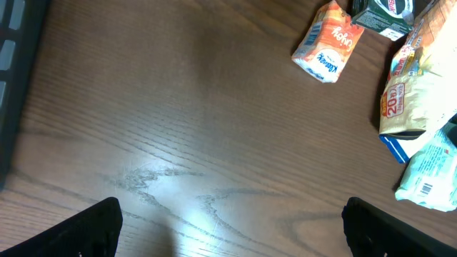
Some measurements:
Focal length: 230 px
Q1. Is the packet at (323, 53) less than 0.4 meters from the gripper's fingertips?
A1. yes

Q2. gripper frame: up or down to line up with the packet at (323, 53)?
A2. up

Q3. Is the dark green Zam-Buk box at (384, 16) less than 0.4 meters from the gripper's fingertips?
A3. yes

